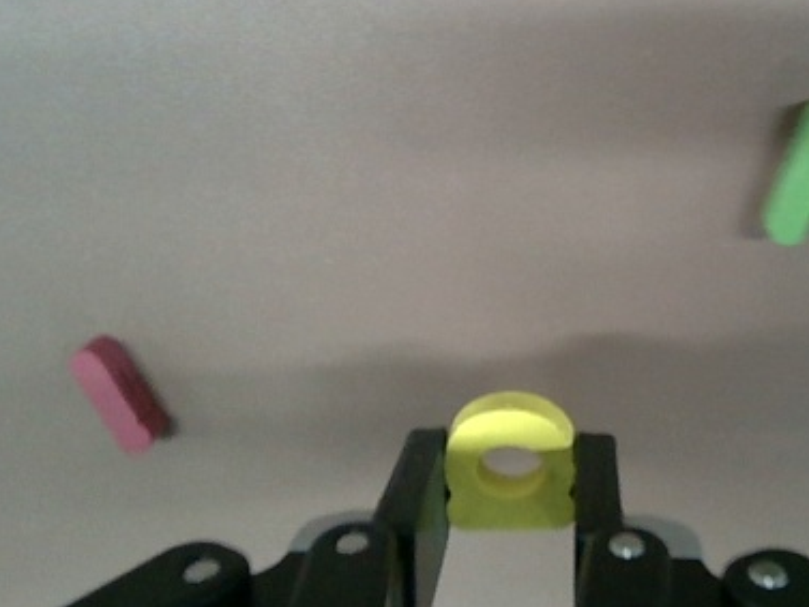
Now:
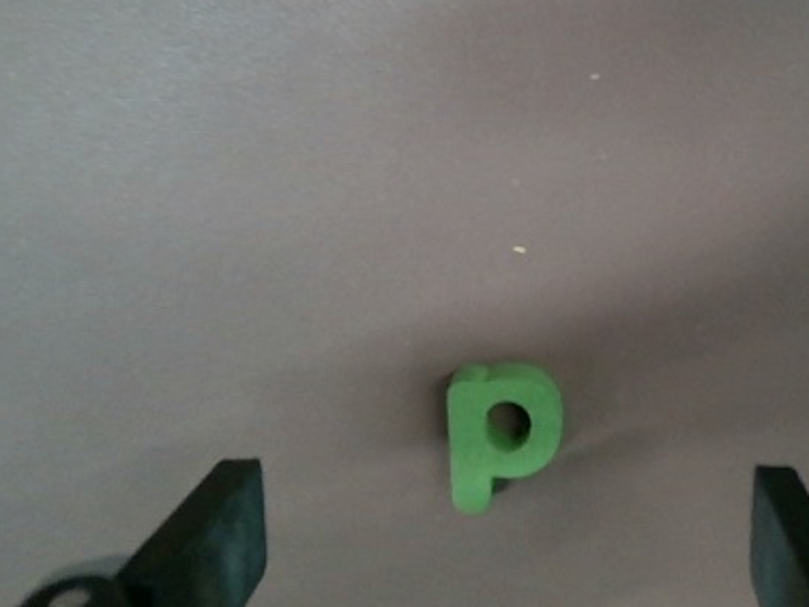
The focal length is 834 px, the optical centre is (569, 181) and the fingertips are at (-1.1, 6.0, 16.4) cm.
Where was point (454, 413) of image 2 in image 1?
[806, 137]
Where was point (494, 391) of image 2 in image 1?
out of view
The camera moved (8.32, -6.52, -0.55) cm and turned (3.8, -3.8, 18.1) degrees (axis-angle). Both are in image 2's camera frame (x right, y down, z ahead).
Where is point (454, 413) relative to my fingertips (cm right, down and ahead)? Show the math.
Match in image 1: (806, 137)
Lens distortion: small
With the camera's turn undone = (806, 137) rotated by (-3.8, 3.8, -18.1) degrees = (848, 110)
Disparity in x = 848 - 454 = 394 px
Pixels from centre = 848 - 569 = 279 px
Depth = (focal length * move right - pixels from centre * move ahead) / disparity = (834 * 8.32 - 279 * (-0.55)) / 394 = (6938.88 - (-153.45)) / 394 = 7092.33 / 394 = 18.0 cm
Right of the camera = (x - centre x) * depth / focal length = (454 - 569) * 18.0 / 834 = -2.5 cm
Down from the camera = (y - centre y) * depth / focal length = (413 - 181) * 18.0 / 834 = 5.0 cm
From the fingertips = (right, down, depth) - fingertips = (-2.5, 5.0, 18.0) - (-1.1, 6.0, 16.4) = (-1.4, -1.0, 1.6) cm
Between the fingers? no
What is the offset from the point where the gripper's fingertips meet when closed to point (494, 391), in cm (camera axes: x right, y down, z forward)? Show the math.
Match in image 1: out of view, so can't triangulate
Depth ≈ 17.7 cm
Right of the camera = (x - centre x) * depth / focal length = (494 - 569) * 17.7 / 834 = -1.6 cm
Down from the camera = (y - centre y) * depth / focal length = (391 - 181) * 17.7 / 834 = 4.5 cm
From the fingertips = (right, down, depth) - fingertips = (-1.6, 4.5, 17.7) - (-1.1, 6.0, 16.4) = (-0.5, -1.5, 1.3) cm
Between the fingers? maybe
